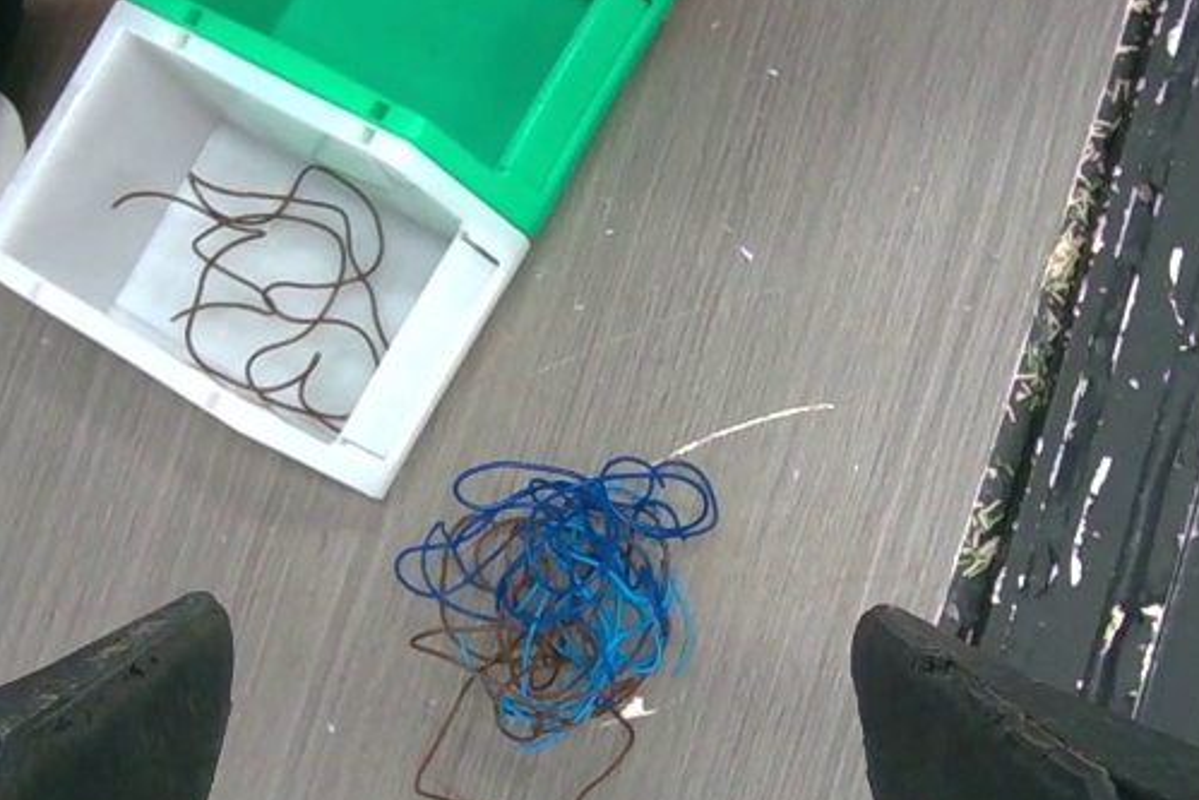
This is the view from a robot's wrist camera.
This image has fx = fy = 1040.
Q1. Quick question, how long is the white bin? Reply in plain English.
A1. close to 18.6 cm

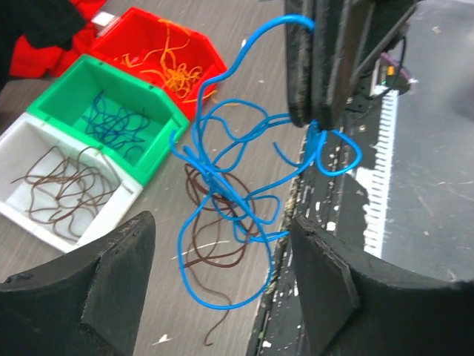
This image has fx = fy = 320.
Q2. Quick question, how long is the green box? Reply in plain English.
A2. close to 18.3 cm

